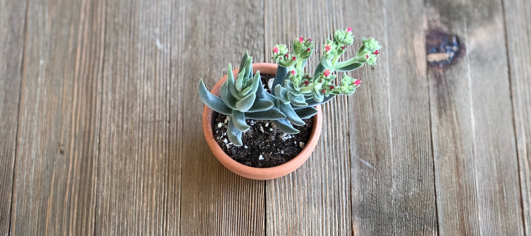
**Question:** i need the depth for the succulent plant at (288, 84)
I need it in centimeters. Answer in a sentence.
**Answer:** In camera coordinates, the succulent plant at (288, 84) has a depth of 44.7 cm.

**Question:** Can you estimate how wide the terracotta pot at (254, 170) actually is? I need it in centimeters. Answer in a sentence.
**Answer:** In reality, the terracotta pot at (254, 170) is 10.6 cm wide.

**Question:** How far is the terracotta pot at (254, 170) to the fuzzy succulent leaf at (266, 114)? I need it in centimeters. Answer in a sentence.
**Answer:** Taking depth into account, the terracotta pot at (254, 170) and the fuzzy succulent leaf at (266, 114) are 6.8 cm apart.

